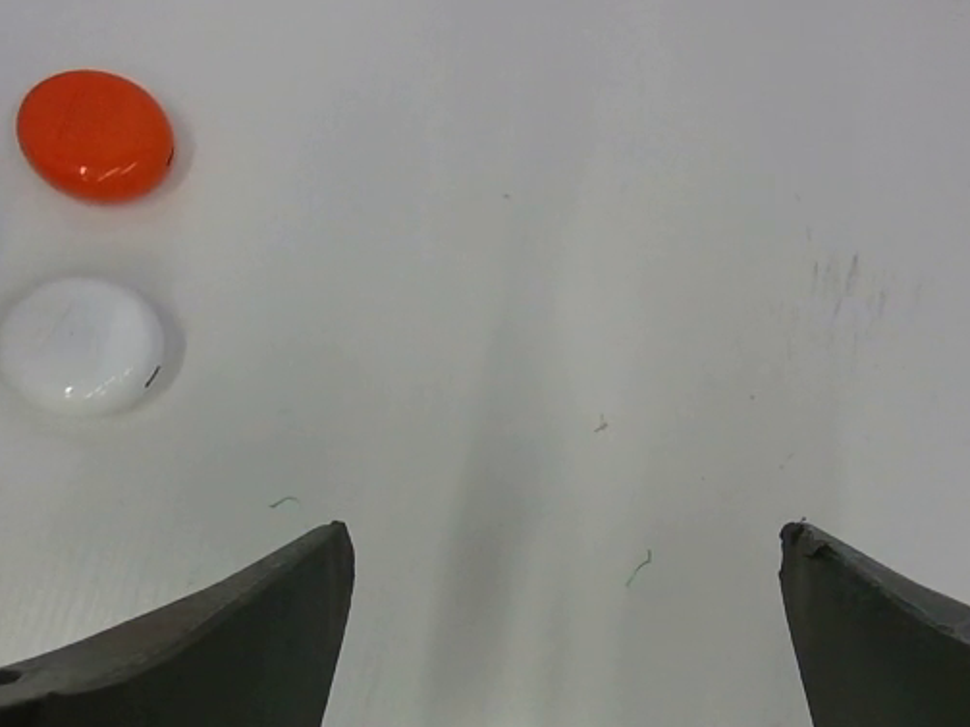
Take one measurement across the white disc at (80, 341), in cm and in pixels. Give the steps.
True span ≈ 4.7 cm
Opposite edges: (80, 278), (80, 415)
Span in pixels = 415 - 278 = 137 px
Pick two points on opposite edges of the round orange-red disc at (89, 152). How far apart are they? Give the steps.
True span ≈ 4.7 cm
Opposite edges: (75, 196), (115, 75)
Span in pixels = sqrt((115 - 75)^2 + (196 - 75)^2) = 127 px
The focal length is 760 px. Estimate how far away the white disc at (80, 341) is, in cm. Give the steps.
Distance from the camera = focal length * true span / span in pixels = 760 * 4.7 / 137 = 26.1 cm
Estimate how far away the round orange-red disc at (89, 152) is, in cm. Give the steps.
Distance from the camera = focal length * true span / span in pixels = 760 * 4.7 / 127 = 28.1 cm
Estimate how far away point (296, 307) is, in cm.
28.6
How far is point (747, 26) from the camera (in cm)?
38.1
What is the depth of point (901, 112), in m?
0.40
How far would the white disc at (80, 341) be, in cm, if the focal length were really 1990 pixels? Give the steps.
Distance from the camera = focal length * true span / span in pixels = 1990 * 4.7 / 137 = 68.3 cm
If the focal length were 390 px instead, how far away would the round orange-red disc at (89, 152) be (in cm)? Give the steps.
Distance from the camera = focal length * true span / span in pixels = 390 * 4.7 / 127 = 14.4 cm
